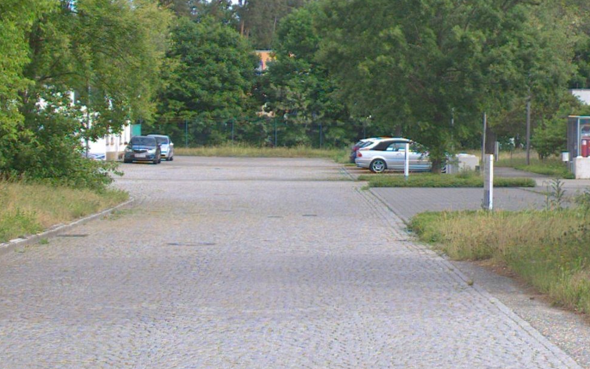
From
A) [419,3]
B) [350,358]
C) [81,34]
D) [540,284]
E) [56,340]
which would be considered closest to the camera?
[350,358]

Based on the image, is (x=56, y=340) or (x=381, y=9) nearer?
(x=56, y=340)

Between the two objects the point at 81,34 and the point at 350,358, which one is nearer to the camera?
the point at 350,358

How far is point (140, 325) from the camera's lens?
55.7ft

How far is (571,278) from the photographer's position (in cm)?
2050

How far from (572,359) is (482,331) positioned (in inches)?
83.6

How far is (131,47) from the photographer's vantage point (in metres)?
47.2

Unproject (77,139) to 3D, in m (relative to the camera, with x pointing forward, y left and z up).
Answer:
(45.79, 4.80, 1.00)

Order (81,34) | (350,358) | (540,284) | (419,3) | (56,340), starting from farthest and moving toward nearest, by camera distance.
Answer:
(419,3) > (81,34) > (540,284) > (56,340) > (350,358)

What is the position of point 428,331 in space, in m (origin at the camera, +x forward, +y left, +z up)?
(16.48, -1.06, -1.17)

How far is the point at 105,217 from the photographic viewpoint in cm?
3875

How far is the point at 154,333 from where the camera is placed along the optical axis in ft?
53.9

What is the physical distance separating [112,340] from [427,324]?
2.76 meters

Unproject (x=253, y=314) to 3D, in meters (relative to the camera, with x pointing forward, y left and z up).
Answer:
(18.16, 0.36, -1.13)

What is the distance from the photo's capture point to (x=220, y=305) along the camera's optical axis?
18994 mm

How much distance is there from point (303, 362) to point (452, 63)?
2344 inches

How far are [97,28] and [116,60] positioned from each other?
2.42 meters

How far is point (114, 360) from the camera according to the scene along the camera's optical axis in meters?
14.4

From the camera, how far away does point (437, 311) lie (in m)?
18.4

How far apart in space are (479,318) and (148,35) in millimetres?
28934

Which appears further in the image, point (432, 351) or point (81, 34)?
point (81, 34)

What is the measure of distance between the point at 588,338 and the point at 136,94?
3247 centimetres

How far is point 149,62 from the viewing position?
47.1 meters
